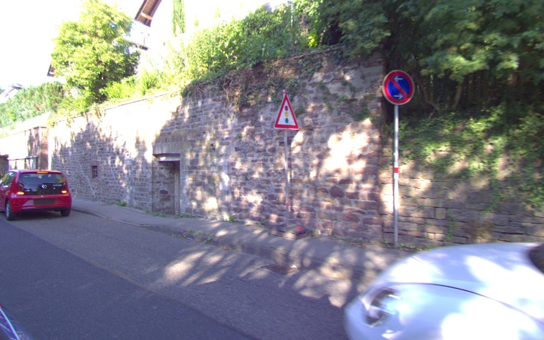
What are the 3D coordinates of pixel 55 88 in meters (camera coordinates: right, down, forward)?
(-14.70, -5.36, 20.67)

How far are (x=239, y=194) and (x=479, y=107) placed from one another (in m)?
5.40

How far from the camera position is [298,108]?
684cm

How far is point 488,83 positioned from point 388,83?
1.74 metres

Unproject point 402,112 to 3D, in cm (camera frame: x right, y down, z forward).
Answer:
(245, -105, 604)

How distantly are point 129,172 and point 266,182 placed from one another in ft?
21.2

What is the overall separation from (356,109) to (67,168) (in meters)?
15.0

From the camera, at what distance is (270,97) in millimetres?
7409

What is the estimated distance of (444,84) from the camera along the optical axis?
5.84 meters

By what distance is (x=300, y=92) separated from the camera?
22.6ft

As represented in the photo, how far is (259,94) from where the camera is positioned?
7.64 metres

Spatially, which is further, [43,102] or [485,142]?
[43,102]

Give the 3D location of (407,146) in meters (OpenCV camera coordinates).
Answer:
(2.46, -0.41, 5.84)

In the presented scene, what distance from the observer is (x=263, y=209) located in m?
7.72

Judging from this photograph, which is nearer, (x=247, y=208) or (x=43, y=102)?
(x=247, y=208)

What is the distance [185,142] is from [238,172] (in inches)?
91.3

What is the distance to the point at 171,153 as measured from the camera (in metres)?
9.84

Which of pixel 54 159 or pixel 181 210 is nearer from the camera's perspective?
pixel 181 210

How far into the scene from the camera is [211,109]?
8.72 metres

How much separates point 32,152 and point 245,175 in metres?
18.5

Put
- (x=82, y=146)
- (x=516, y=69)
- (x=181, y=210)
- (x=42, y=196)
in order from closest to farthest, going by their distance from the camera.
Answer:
(x=516, y=69)
(x=42, y=196)
(x=181, y=210)
(x=82, y=146)

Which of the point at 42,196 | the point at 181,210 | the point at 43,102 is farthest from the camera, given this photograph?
the point at 43,102

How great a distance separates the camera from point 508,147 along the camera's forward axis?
5.01 metres
